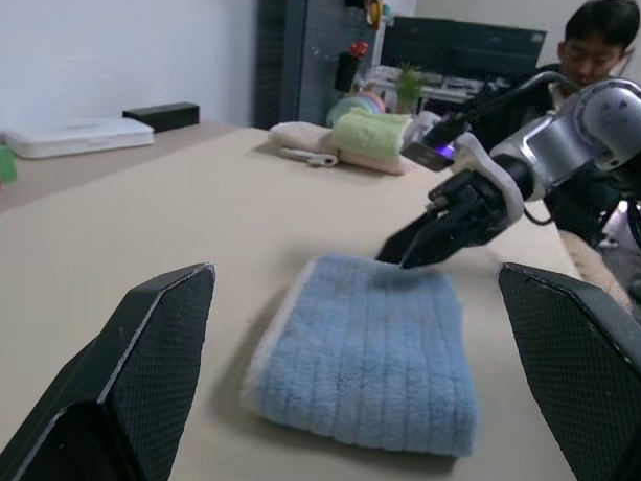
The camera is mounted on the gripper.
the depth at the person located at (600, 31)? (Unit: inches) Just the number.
39.8
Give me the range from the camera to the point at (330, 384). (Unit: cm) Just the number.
22.1
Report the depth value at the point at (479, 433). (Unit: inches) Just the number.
9.3
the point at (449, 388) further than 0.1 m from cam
yes
